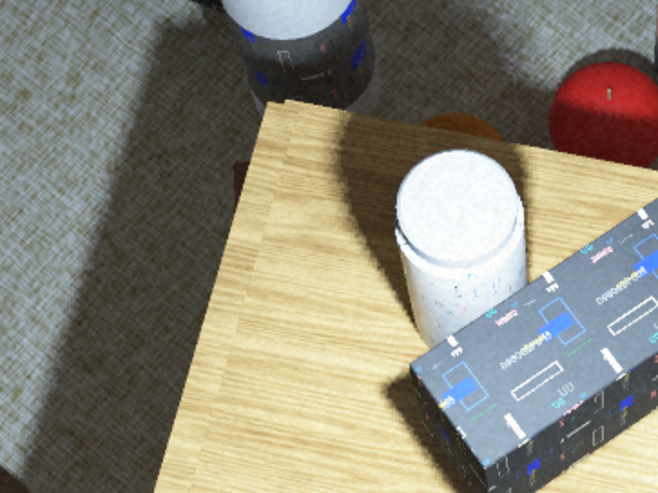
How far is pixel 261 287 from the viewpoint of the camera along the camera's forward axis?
44.69 inches

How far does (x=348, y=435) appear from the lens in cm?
109.8

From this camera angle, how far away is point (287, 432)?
110.3 centimetres

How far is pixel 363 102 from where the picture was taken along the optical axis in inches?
56.12

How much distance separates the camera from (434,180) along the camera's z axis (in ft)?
3.23

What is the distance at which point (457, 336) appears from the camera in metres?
1.01

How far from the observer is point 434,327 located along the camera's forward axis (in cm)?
106.5
